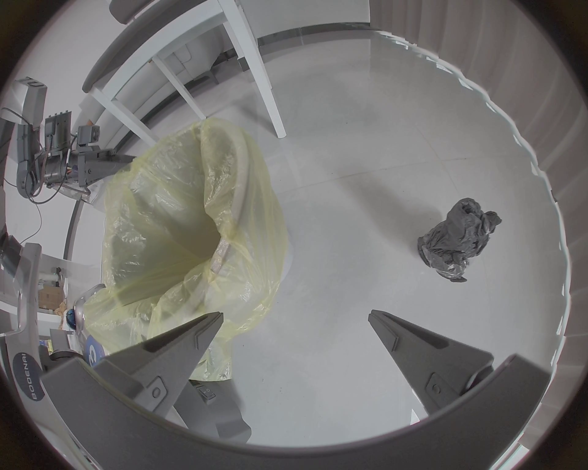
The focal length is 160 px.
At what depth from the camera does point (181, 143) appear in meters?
0.15

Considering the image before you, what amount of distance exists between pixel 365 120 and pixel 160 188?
52.7cm

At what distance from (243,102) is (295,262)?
705mm

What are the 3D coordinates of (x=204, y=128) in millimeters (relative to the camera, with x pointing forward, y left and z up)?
(119, 83, 100)

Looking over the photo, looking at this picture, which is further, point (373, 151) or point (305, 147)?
point (305, 147)

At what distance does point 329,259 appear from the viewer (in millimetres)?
308

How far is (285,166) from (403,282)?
1.243 ft

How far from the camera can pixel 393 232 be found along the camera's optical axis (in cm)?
29.1

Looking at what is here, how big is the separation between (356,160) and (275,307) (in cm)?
38.4

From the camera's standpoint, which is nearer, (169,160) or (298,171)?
(169,160)

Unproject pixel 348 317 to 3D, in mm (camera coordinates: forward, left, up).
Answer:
(270, -103, -152)

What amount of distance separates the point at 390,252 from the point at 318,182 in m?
0.22

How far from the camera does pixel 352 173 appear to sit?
344mm

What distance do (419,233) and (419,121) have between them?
0.38m

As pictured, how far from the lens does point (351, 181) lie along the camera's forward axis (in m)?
0.34

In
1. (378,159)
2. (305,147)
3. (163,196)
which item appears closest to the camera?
(163,196)

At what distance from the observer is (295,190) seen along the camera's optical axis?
1.197 feet

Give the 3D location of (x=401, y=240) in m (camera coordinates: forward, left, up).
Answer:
(0.284, -0.217, -0.009)

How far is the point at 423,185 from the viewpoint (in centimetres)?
29.8

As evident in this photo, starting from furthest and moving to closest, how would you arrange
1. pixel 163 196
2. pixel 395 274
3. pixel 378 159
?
pixel 378 159
pixel 395 274
pixel 163 196

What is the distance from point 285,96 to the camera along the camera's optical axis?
493 millimetres

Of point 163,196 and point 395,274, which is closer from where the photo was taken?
point 163,196

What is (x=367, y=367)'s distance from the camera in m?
0.23
